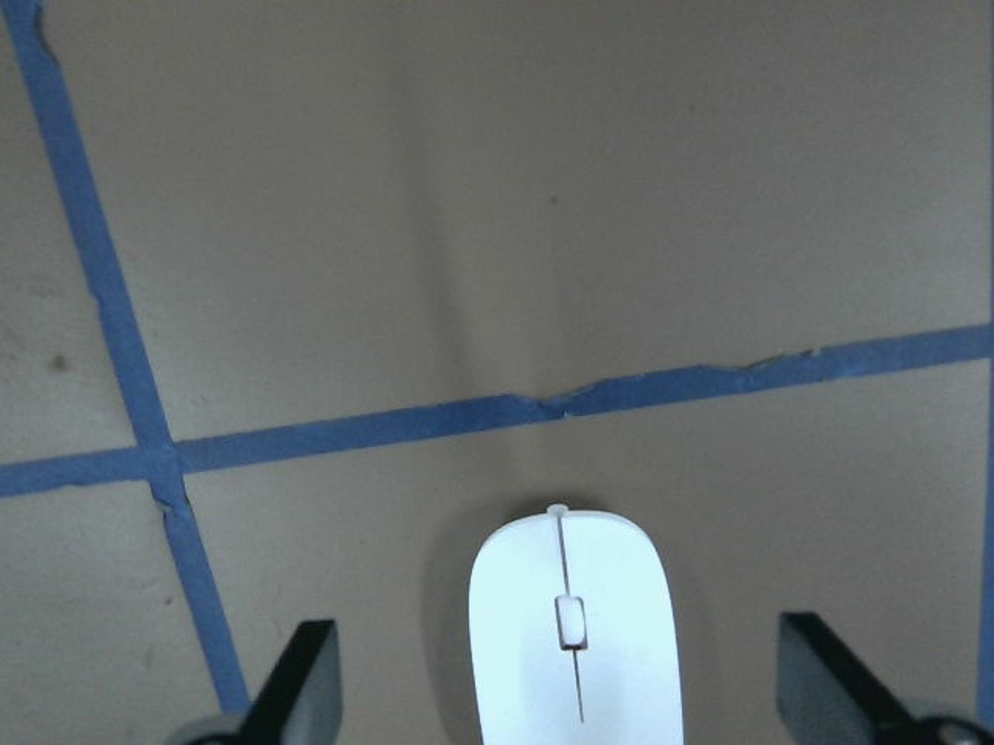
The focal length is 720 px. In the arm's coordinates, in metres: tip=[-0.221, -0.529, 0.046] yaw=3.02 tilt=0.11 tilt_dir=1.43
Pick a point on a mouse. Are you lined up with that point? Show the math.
Mouse: pixel (575, 654)
Spot straight below the gripper: (543, 553)
Error right in the image ~ 0.007 m
Error up in the image ~ -0.027 m
Image right, in the arm's axes = (cos(yaw), sin(yaw)) = (cos(3.02), sin(3.02)) = (-0.993, 0.121)
Image up, in the arm's axes = (-sin(yaw), cos(yaw)) = (-0.121, -0.993)
Move = error right * image right + error up * image up = 0.007 * (-0.993, 0.121) + (-0.027) * (-0.121, -0.993) = (-0.004, 0.028) m
Goal = tip + move = (-0.221, -0.529) + (-0.004, 0.028) = (-0.225, -0.501) m
Distance to move = sqrt((-0.004)**2 + 0.028**2) = 0.028 m
Lined up (within 0.02 m)? 0.028 >= 0.02, so no
